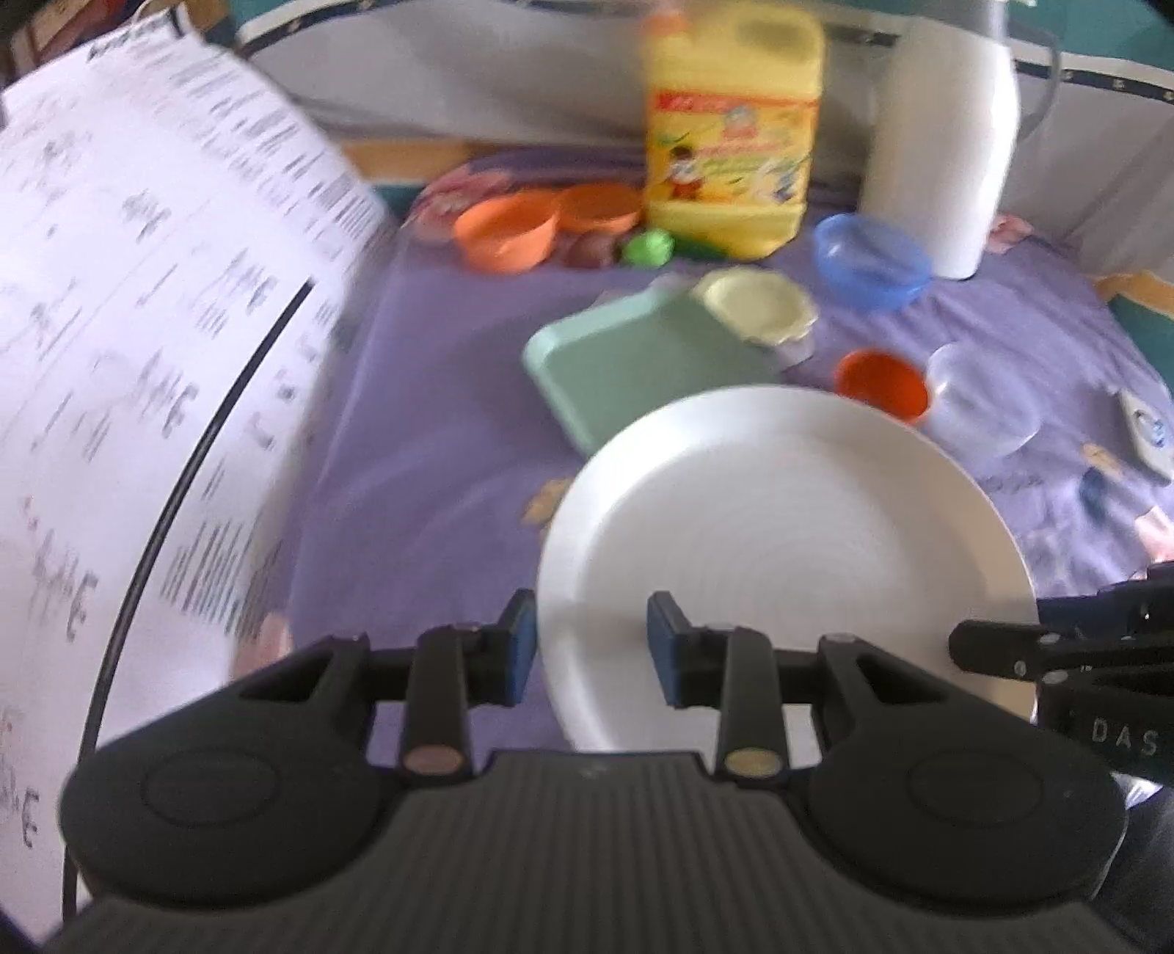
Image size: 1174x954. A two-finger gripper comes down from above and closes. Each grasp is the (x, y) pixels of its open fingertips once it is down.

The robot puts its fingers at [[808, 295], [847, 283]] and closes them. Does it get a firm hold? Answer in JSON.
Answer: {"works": true}

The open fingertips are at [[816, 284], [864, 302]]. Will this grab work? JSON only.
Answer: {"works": false, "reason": "too_narrow"}

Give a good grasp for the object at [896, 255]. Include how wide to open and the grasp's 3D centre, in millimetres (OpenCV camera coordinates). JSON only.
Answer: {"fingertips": [[800, 250], [846, 266]], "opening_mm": 44, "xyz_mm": [203, -188, 420]}

